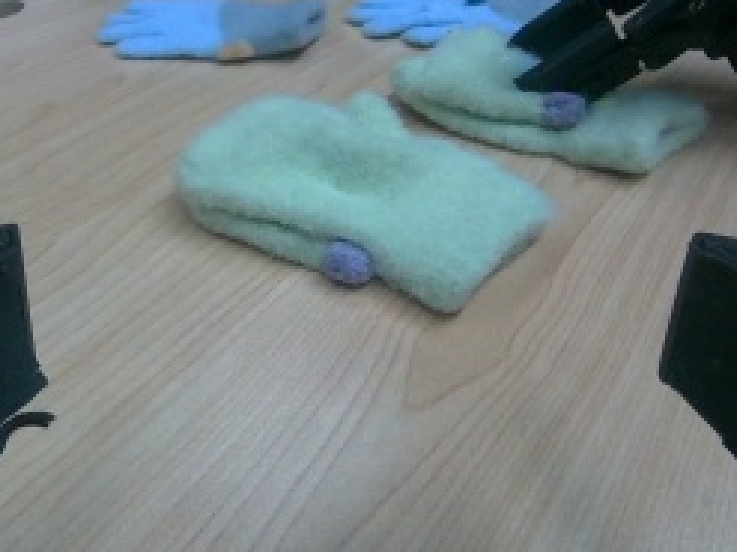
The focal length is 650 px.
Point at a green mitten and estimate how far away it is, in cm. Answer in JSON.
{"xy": [362, 201], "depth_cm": 20.0}
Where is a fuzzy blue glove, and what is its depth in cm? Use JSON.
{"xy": [183, 28], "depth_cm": 36.5}
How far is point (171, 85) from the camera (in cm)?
32.4
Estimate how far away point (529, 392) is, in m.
0.162
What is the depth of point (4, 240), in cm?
8.4
